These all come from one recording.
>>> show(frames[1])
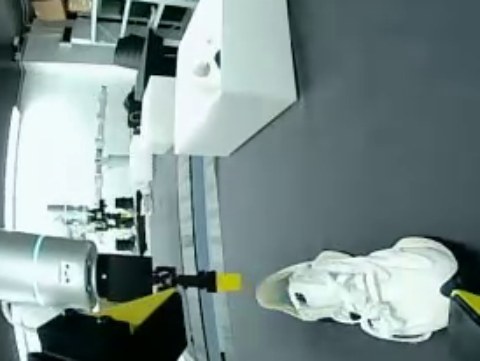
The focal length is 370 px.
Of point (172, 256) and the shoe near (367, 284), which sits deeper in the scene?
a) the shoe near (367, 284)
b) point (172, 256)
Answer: b
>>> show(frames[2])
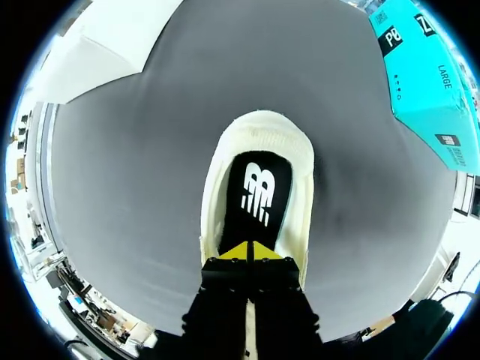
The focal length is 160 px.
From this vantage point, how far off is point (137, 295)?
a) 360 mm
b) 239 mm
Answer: b
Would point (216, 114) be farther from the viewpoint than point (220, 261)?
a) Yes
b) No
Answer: a
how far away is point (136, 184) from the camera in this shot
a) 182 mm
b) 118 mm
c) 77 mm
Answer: a
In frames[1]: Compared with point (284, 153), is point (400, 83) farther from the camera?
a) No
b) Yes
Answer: a
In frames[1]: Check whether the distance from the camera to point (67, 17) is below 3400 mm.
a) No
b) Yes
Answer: a
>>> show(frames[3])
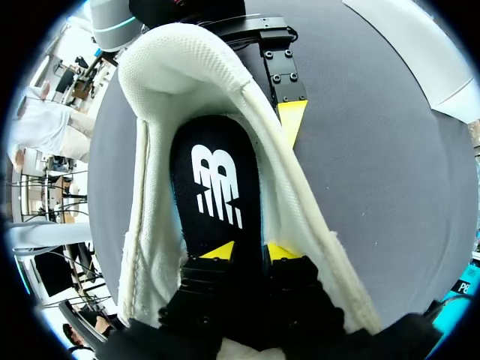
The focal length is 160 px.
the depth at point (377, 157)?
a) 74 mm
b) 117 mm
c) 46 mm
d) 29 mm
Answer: b
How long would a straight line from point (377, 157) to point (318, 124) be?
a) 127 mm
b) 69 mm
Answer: b
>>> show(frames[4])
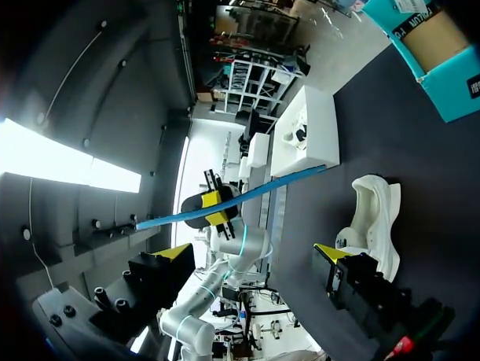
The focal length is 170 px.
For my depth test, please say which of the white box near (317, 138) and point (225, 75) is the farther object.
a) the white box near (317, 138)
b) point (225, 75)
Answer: b
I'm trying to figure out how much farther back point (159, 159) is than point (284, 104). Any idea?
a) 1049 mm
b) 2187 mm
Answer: a
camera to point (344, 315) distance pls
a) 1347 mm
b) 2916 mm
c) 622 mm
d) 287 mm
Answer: d
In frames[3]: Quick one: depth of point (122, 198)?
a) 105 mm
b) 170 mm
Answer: b
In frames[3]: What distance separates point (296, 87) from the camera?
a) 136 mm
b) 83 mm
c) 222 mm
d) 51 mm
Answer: b
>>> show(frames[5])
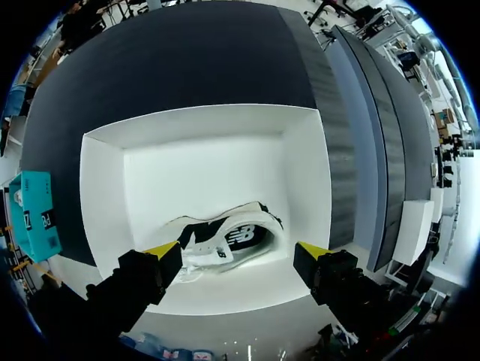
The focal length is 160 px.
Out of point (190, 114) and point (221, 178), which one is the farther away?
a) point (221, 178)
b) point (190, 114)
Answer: a
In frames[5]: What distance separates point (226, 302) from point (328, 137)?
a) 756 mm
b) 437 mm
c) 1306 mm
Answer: b
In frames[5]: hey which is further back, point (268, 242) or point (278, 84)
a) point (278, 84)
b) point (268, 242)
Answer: a
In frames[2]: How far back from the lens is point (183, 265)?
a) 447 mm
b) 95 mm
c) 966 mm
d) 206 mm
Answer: d
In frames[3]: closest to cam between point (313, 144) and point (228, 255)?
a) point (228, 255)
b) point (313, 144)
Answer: a
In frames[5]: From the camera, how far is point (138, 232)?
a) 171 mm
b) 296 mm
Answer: b
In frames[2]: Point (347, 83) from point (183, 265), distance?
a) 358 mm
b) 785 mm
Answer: a
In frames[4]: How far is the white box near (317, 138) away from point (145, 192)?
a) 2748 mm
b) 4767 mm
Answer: b
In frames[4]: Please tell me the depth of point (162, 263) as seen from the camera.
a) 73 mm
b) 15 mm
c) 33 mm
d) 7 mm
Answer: a
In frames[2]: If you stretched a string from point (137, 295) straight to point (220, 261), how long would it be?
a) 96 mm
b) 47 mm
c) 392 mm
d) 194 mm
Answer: c
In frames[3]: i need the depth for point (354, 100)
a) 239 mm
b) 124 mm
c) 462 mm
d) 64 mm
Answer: b
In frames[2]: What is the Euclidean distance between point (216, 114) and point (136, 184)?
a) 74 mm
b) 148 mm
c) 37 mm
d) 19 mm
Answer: b
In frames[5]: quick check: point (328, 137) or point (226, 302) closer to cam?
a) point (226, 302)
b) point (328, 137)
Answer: a
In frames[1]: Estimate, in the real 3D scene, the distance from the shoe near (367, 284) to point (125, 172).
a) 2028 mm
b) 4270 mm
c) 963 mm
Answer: b
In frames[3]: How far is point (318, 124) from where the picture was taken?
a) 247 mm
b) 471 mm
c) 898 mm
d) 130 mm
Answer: d
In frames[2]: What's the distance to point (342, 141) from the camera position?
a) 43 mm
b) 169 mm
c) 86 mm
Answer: b
